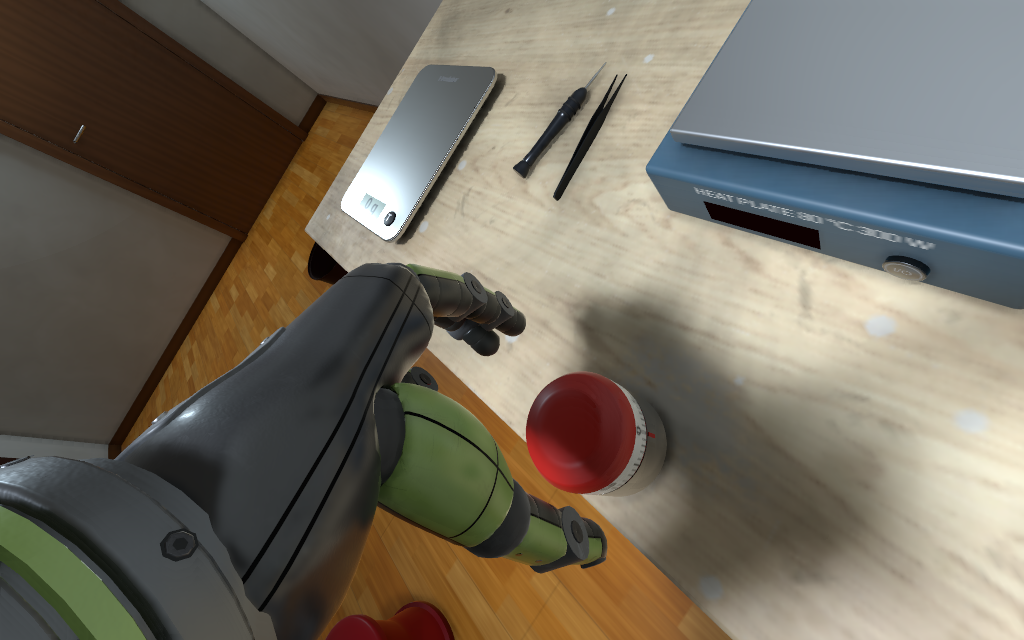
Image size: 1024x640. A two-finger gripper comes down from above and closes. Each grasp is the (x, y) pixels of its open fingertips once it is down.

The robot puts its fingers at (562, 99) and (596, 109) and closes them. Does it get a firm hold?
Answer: Yes

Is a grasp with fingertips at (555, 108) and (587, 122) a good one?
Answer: Yes

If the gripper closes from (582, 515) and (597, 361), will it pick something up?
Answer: Yes

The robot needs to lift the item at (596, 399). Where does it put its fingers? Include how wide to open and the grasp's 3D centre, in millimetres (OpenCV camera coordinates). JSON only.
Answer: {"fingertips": [[578, 513], [617, 364]], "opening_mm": 83, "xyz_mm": [48, 64, 238]}

